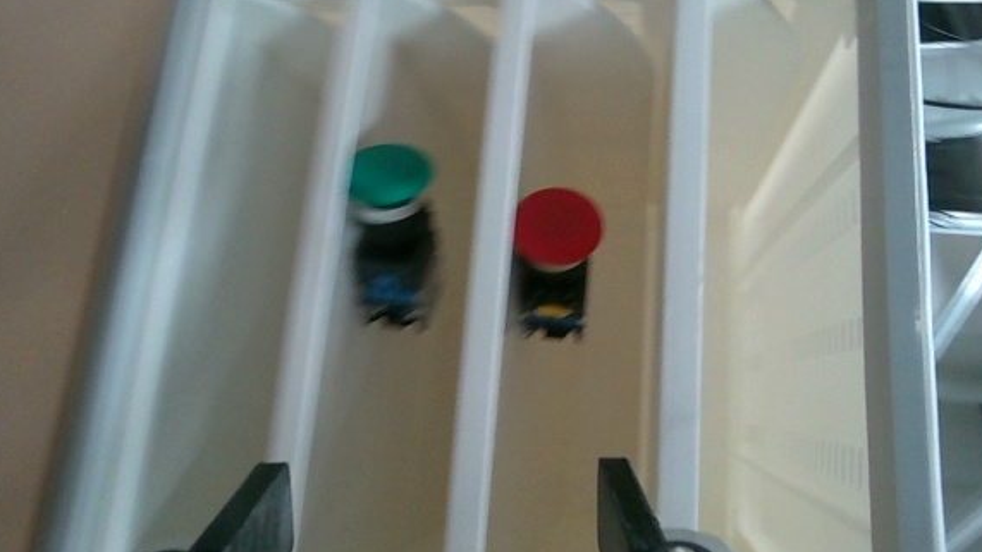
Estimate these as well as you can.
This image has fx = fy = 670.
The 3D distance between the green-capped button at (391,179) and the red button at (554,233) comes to 6.8 centimetres.
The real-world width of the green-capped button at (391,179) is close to 3.2 centimetres.
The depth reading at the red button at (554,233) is 26.8 centimetres.
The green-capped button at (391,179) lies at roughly 26.1 centimetres from the camera.
